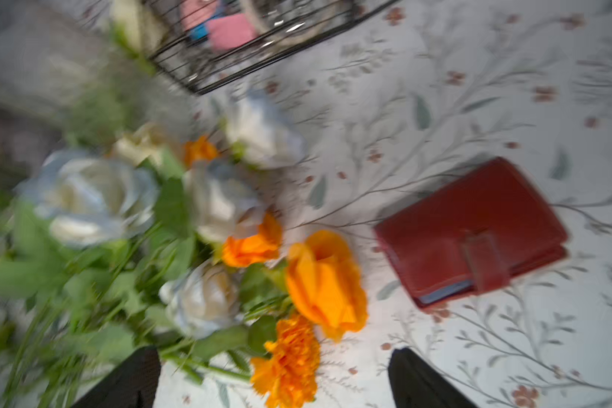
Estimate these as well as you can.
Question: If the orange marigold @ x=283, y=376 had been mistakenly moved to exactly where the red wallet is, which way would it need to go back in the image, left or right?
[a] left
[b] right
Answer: a

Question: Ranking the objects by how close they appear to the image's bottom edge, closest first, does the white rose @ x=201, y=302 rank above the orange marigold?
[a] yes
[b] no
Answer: b

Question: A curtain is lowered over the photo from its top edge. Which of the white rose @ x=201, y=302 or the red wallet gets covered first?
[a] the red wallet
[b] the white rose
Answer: a

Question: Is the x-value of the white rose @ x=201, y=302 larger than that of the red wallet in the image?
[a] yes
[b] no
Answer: b

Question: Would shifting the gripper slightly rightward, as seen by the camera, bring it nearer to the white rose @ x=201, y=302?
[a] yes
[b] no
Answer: b

